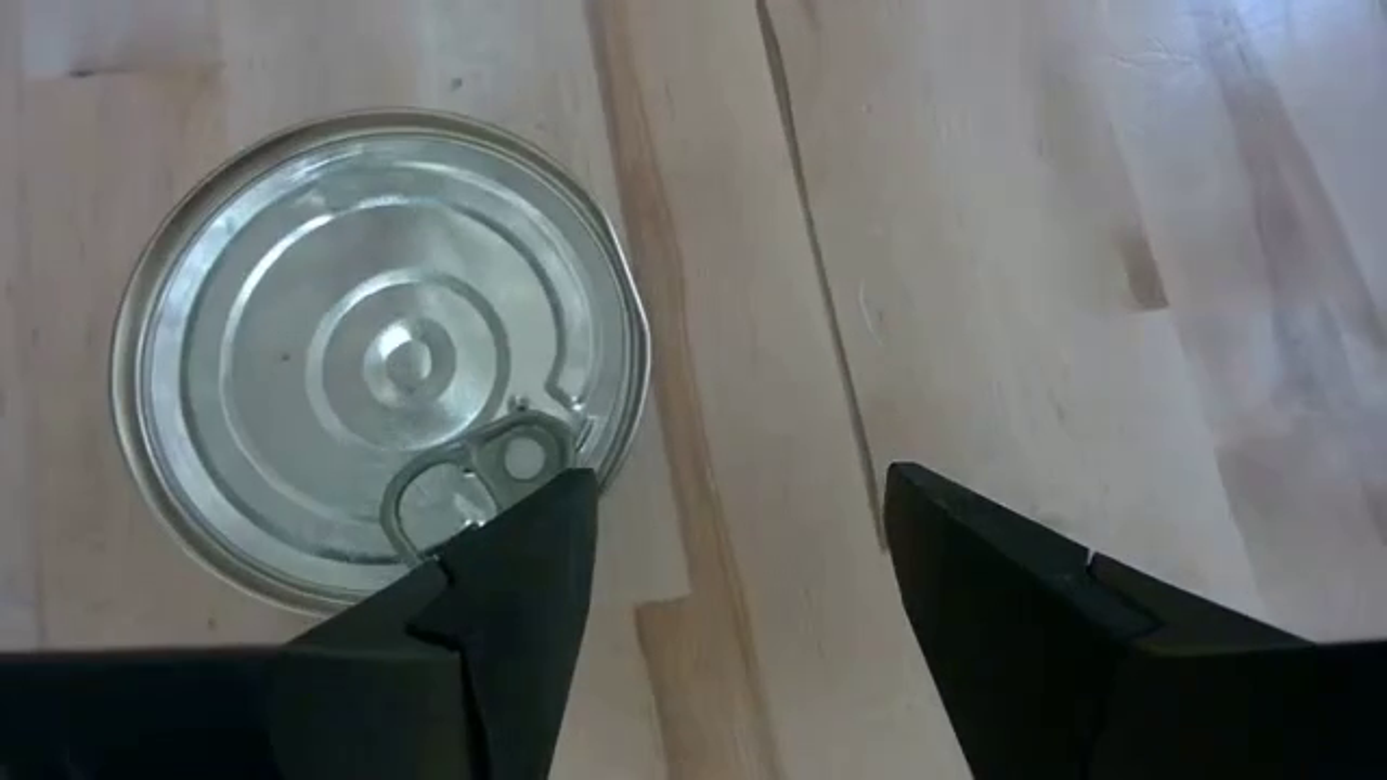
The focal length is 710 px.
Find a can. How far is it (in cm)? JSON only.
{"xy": [382, 300], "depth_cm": 16.0}
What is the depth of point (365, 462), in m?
0.154
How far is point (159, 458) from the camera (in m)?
0.150
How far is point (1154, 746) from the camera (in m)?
0.055
